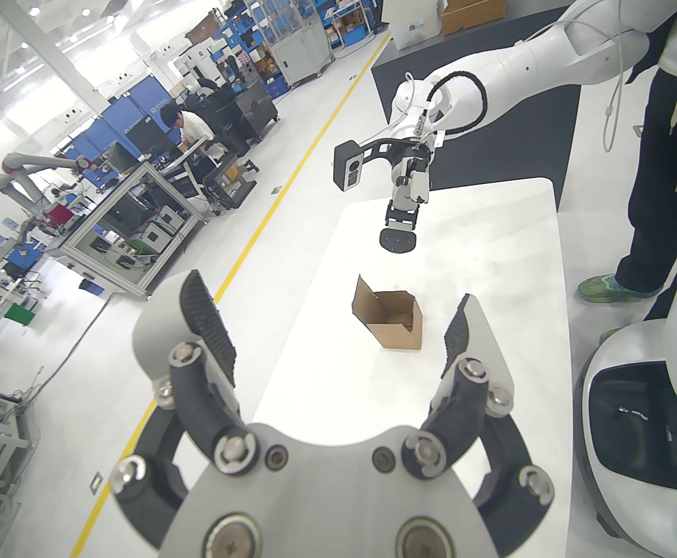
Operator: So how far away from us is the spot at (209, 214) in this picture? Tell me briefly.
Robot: About 3.33 metres.
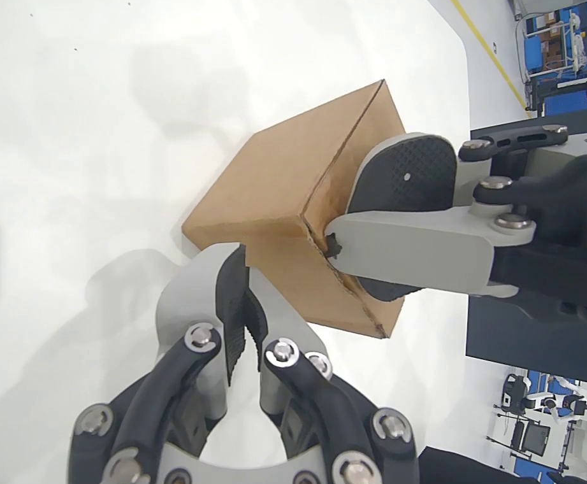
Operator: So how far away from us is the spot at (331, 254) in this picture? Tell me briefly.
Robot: About 0.11 metres.
